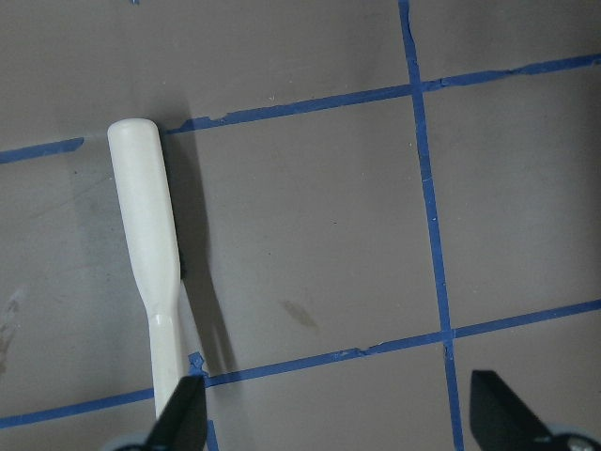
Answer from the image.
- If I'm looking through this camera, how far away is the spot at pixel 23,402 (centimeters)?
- It's 41.2 centimeters away.
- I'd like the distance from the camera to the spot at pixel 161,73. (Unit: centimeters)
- Around 38.5 centimeters.
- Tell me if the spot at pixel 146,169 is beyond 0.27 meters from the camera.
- Yep.
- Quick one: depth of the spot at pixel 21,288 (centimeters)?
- Approximately 39.9 centimeters.
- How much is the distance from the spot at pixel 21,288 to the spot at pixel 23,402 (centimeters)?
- My estimate is 11.1 centimeters.
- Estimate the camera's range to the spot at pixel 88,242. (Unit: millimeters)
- Roughly 398 millimeters from the viewpoint.
